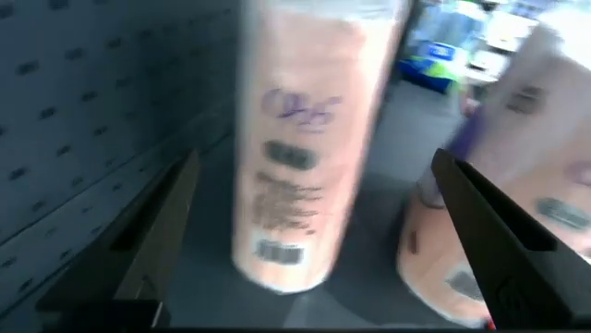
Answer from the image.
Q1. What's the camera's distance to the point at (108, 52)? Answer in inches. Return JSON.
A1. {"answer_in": 6.9}

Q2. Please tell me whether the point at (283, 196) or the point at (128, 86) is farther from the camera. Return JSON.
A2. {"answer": "point at (128, 86)"}

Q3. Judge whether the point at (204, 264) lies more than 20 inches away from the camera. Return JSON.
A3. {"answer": false}

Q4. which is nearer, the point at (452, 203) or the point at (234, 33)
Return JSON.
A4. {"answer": "point at (452, 203)"}

